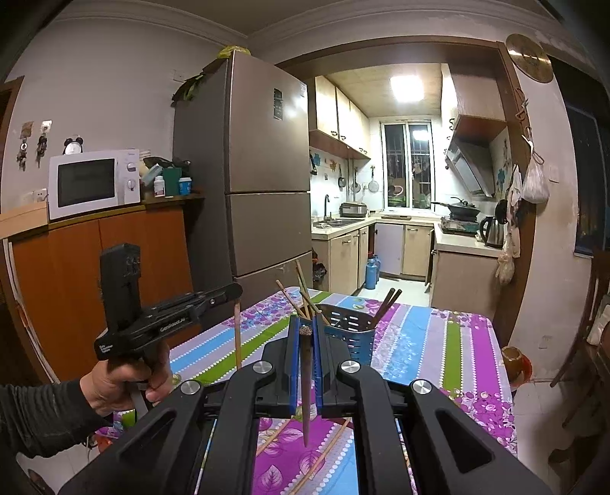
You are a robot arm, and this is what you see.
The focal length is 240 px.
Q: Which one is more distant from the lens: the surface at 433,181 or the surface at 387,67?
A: surface at 433,181
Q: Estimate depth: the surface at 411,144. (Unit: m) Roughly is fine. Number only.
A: 2.9
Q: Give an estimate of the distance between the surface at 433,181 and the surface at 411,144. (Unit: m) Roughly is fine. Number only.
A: 0.6
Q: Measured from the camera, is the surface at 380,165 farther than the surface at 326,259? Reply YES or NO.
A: YES
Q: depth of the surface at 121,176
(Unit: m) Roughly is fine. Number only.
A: 0.7
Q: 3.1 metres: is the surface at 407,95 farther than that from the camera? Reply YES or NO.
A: NO
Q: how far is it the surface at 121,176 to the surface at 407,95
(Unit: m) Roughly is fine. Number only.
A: 2.9
